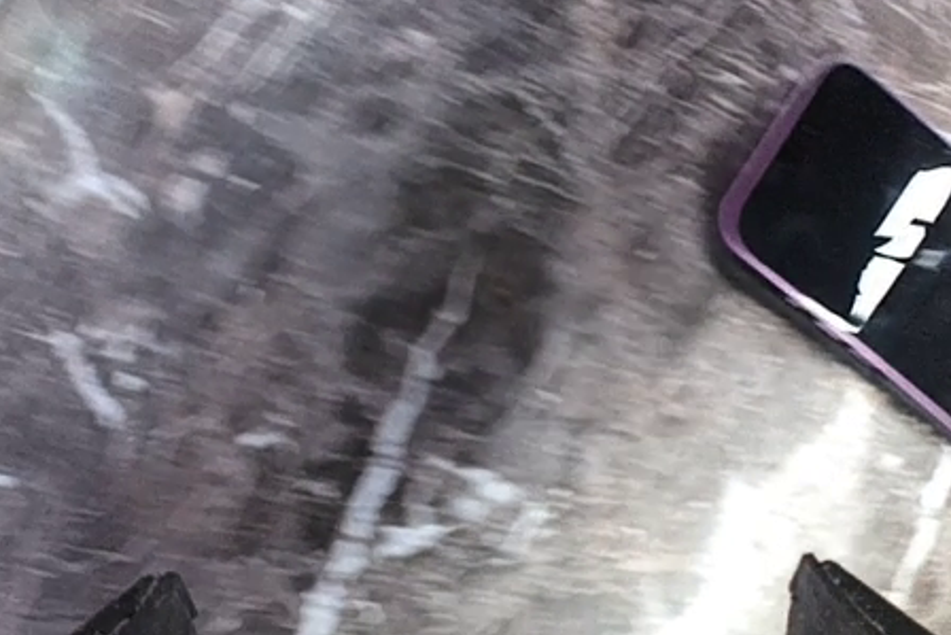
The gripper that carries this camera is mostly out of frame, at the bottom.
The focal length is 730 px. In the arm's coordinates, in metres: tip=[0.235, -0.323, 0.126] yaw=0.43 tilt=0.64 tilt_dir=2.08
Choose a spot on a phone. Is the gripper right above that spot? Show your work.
Phone: at (858, 219)
Where the gripper would land: (515, 506)
Error right in the image: about 0.103 m
Error up in the image: about 0.077 m
Image right, in the arm's axes = (cos(yaw), sin(yaw)) = (cos(0.43), sin(0.43)) = (0.909, 0.417)
Image up, in the arm's axes = (-sin(yaw), cos(yaw)) = (-0.417, 0.909)
Move = error right * image right + error up * image up = 0.103 * (0.909, 0.417) + 0.077 * (-0.417, 0.909) = (0.062, 0.113) m
New position = tip + move = (0.235, -0.323) + (0.062, 0.113) = (0.297, -0.210) m
Distance to move = sqrt(0.062^2 + 0.113^2) = 0.129 m
Lined up (within 0.02 m)? 0.129 >= 0.02, so no
